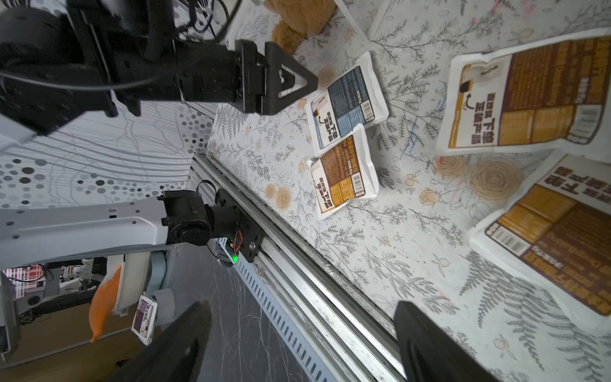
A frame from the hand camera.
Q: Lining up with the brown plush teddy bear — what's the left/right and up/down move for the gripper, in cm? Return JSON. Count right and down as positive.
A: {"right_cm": 0.3, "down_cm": -16.5}
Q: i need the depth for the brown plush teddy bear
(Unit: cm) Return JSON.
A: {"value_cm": 31.8}
